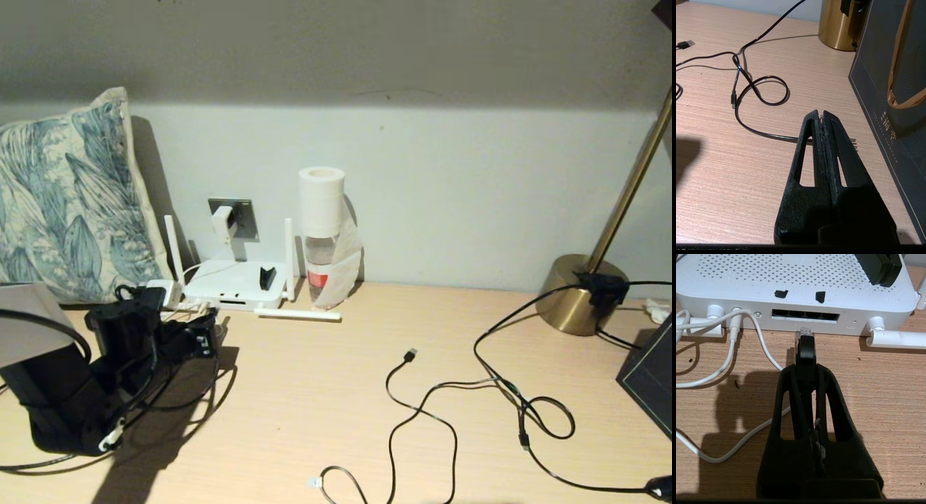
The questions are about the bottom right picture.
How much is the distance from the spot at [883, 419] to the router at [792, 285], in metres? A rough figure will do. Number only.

0.13

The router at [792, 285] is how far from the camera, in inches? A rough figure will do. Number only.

7

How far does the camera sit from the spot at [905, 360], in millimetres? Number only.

205

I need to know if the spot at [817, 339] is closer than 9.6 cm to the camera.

no

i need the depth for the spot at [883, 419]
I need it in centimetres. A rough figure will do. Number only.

18

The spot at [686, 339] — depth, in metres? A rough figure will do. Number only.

0.18

